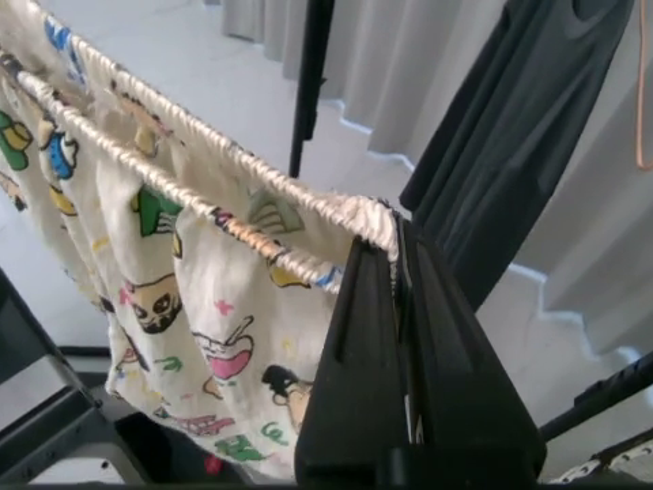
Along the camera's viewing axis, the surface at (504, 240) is 0.43 m out.
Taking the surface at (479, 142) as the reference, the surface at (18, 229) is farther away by 0.62 m.
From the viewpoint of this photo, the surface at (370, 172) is 1.58 m away.
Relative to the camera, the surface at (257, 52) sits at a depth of 1.94 m.
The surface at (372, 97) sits 1.60 m from the camera.
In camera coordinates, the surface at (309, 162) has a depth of 1.56 m.
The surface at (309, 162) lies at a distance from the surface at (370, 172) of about 0.22 m.
